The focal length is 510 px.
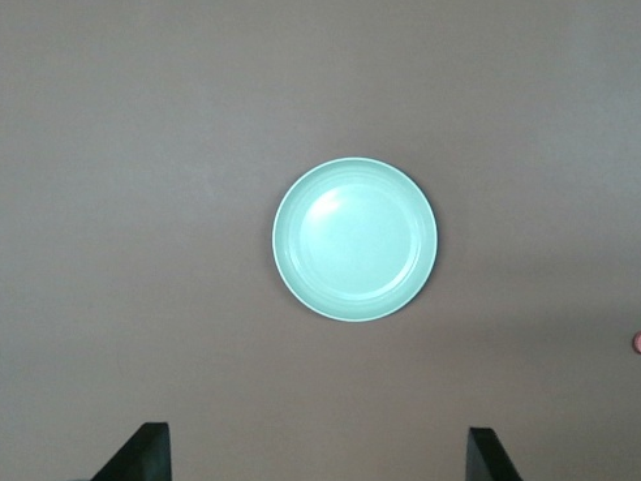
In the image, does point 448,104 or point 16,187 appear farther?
point 16,187

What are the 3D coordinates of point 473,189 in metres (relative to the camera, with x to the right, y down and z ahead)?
(0.189, -0.063, 0.616)

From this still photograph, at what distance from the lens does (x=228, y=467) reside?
67.7 cm

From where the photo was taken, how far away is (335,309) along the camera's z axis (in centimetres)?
62.8

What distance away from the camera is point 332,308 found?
0.628 meters

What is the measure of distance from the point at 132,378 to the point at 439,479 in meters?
0.430

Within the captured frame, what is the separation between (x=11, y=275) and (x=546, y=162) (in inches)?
27.71

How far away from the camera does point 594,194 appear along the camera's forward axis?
0.601 m

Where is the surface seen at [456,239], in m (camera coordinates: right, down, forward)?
(0.170, -0.001, 0.622)

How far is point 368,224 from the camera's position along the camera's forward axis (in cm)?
62.7

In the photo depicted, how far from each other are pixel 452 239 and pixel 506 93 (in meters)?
0.188

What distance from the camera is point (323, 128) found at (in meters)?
0.631

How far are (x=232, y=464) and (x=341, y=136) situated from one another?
1.500ft

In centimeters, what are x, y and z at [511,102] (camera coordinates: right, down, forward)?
(23.2, -16.8, 60.5)

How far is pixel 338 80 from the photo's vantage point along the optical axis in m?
0.626

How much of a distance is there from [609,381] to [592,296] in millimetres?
113

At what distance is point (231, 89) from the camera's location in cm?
64.0

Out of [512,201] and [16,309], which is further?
[16,309]

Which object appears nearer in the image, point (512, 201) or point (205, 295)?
point (512, 201)

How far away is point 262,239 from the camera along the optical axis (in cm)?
64.8

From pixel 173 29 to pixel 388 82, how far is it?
0.897ft
